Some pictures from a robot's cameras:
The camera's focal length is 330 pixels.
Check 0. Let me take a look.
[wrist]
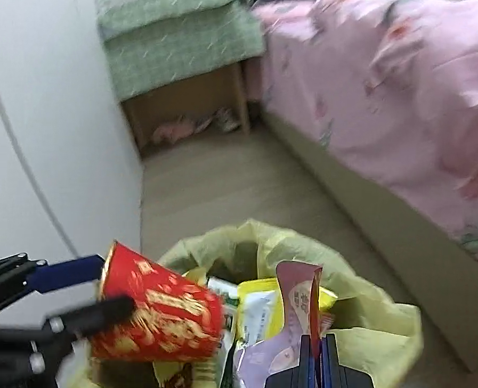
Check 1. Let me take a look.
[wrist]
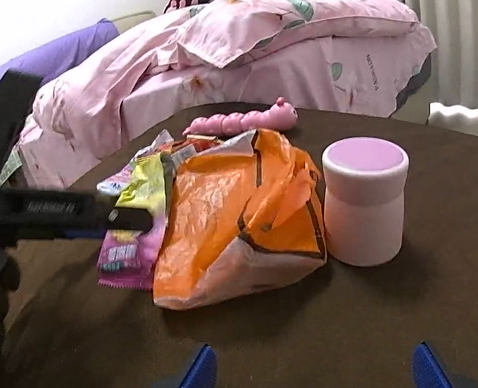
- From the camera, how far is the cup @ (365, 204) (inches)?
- 6.7 inches
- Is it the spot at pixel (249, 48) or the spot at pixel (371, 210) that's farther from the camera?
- the spot at pixel (249, 48)
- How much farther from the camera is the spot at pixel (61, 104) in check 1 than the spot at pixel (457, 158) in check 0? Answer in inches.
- 12.0 inches
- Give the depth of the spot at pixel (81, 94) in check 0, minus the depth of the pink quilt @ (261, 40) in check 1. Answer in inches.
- 17.3 inches
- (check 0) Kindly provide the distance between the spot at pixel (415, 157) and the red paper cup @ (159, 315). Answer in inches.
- 21.5 inches
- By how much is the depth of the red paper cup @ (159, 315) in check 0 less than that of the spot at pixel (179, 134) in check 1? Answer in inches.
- 10.5 inches
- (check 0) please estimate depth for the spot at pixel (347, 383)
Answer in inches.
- 3.1 inches
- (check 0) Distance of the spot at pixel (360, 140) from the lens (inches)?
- 29.9 inches
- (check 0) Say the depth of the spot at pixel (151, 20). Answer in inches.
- 49.7 inches
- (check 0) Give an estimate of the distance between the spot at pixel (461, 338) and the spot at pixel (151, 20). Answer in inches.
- 60.8 inches
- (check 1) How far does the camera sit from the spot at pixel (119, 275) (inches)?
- 8.8 inches
